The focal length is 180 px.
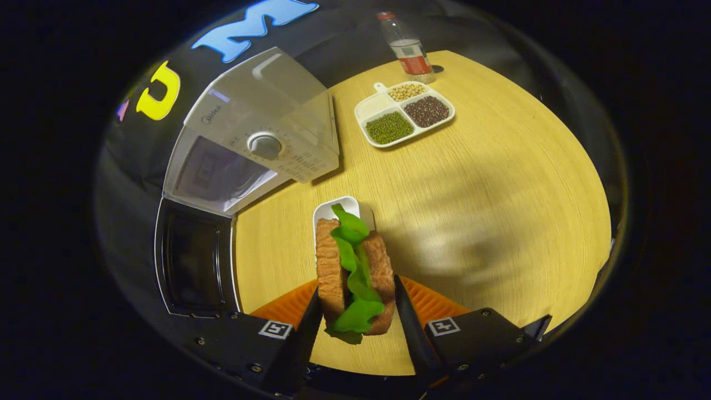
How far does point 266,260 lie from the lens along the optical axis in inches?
13.05

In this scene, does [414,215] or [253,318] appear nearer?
[253,318]

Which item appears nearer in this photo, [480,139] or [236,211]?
[480,139]

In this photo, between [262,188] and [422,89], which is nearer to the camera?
[422,89]

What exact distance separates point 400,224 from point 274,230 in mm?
259

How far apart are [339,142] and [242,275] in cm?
45.6

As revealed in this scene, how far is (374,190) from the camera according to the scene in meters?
0.253

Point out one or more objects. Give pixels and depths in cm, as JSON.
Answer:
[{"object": "round light wooden table", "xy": [499, 195], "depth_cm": 16.4}]

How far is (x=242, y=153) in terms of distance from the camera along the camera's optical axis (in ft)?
0.641

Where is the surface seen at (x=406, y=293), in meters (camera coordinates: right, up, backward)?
(0.035, -0.071, -0.106)

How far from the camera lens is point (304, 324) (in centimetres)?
7.4

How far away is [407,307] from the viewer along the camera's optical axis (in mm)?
91

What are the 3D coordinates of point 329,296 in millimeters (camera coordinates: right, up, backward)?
(-18, -70, -103)

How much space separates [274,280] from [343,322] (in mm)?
286

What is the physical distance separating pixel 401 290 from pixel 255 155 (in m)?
0.243

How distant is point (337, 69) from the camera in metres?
0.394

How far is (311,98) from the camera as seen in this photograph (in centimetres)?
26.8

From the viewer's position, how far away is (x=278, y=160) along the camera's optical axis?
0.747 feet
